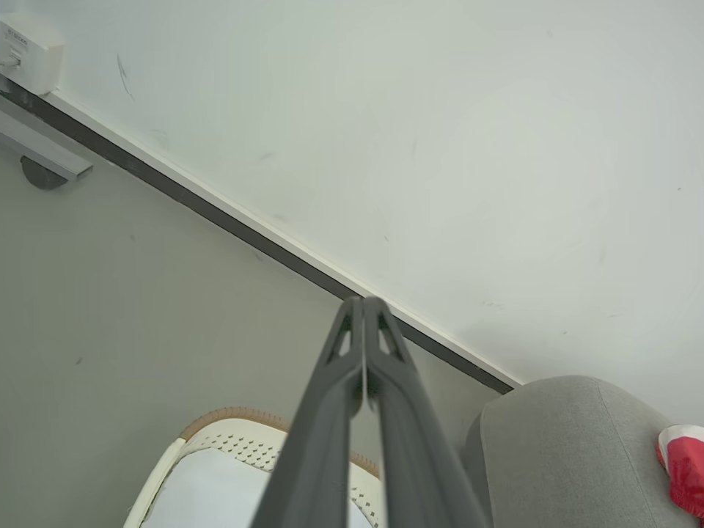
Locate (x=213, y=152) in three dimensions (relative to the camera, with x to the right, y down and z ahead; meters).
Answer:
(-0.255, -0.206, 0.672)

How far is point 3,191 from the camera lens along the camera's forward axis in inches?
21.27

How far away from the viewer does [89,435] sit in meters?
0.415

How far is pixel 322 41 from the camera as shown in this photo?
54.5 centimetres

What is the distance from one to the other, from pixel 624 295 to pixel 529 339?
21.8 cm

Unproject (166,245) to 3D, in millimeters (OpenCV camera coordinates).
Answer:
(-339, -34, 655)

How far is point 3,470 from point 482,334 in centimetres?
85.3

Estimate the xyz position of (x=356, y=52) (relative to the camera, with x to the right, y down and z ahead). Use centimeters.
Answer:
(0.8, -31.9, 54.8)

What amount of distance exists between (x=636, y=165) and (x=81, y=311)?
896 mm

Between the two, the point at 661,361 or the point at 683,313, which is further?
the point at 661,361

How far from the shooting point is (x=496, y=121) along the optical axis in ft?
1.893

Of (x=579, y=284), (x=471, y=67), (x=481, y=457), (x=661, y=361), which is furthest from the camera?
(x=661, y=361)

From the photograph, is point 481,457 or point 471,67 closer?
point 471,67

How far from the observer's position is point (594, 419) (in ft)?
1.698

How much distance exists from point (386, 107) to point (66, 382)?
1.964 feet

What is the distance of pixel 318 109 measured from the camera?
60.4 centimetres

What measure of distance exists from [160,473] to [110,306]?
13.07 inches

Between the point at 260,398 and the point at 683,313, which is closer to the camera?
the point at 260,398

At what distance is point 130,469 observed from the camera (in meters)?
0.416

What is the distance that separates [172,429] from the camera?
471 millimetres

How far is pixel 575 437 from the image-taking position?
511 mm

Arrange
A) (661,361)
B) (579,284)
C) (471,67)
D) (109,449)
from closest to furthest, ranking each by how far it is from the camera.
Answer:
(109,449) < (471,67) < (579,284) < (661,361)

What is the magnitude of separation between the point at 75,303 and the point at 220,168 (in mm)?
336
